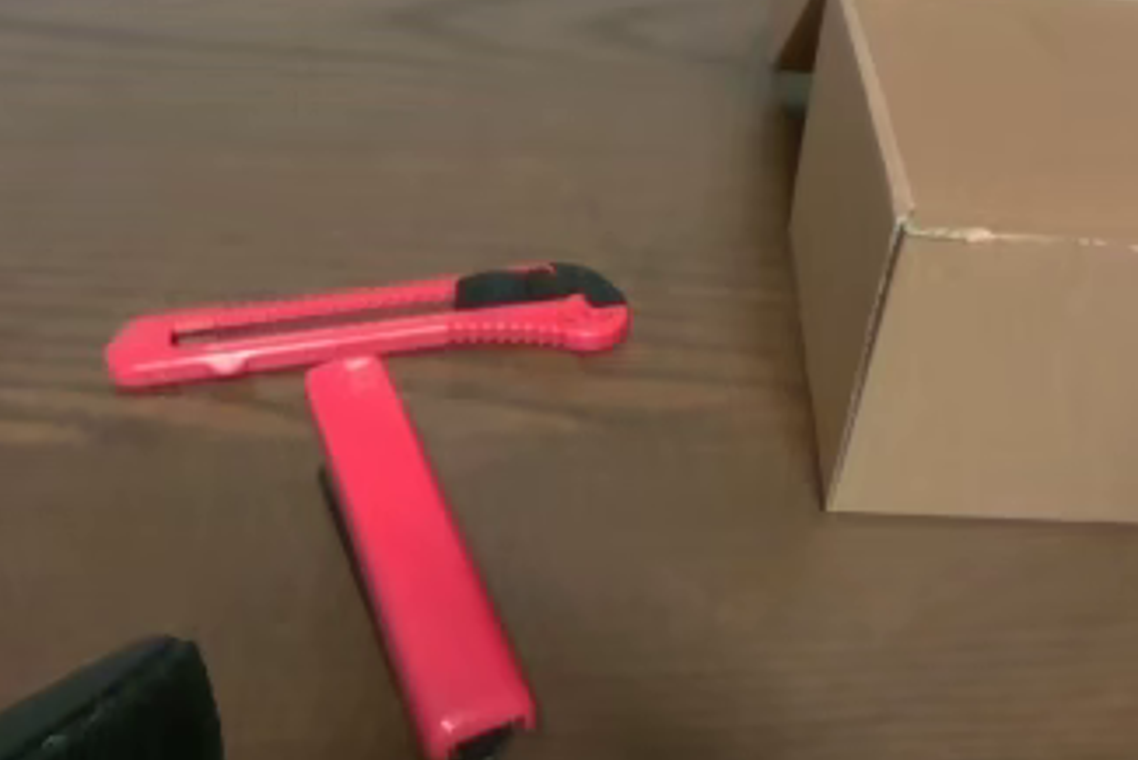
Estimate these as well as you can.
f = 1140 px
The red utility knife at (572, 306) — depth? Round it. 35 cm
